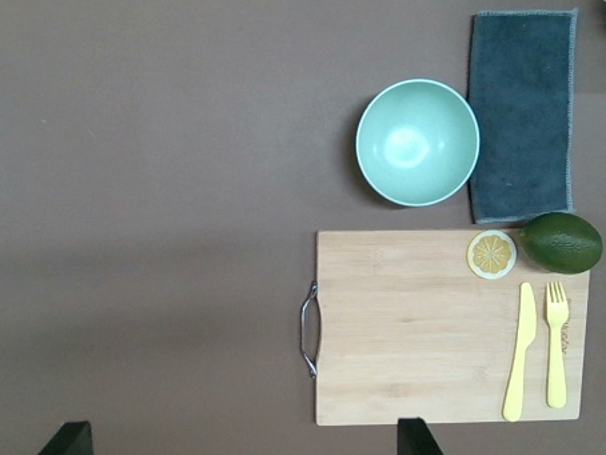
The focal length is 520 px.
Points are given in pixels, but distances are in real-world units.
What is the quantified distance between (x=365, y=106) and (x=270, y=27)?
13.7 cm

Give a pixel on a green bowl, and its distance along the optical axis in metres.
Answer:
[418, 142], 0.596 metres

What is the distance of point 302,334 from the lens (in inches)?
24.11

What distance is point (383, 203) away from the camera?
23.92 inches

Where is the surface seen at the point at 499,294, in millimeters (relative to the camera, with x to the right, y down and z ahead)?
(235, 80, 624)

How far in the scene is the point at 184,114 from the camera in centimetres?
57.8

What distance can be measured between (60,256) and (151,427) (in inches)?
9.11

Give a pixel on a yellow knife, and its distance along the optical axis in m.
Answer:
(518, 352), 0.631 m

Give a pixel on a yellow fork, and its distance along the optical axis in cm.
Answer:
[557, 344], 63.5 cm

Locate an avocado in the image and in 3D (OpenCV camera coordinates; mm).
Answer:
(561, 242), at (277, 16, 563)

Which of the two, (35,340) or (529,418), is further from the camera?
(529,418)

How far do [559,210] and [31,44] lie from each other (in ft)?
2.079

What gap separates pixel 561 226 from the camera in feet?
1.860

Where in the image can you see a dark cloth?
(521, 114)

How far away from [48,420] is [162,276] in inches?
8.86

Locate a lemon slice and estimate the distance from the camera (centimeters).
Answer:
(491, 255), 61.6 centimeters

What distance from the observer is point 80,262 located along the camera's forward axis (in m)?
0.584

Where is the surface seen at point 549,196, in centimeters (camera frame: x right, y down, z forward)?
(29.1, -3.6, 62.2)

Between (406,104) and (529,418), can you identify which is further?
(529,418)

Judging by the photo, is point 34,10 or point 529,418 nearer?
point 34,10

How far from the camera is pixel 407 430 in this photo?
13.9cm

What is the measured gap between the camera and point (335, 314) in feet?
1.999

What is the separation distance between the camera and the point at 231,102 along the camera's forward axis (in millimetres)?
581
